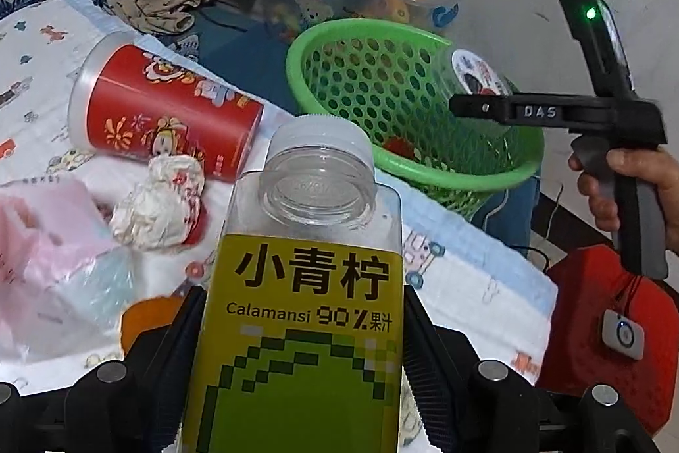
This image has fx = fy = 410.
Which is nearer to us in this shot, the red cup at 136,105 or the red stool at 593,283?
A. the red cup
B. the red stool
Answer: A
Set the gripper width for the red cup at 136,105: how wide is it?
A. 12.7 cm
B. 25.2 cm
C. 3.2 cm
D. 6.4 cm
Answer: D
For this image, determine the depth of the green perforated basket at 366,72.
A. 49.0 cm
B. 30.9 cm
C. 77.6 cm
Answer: A
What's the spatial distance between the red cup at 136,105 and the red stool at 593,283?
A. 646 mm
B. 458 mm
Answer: A
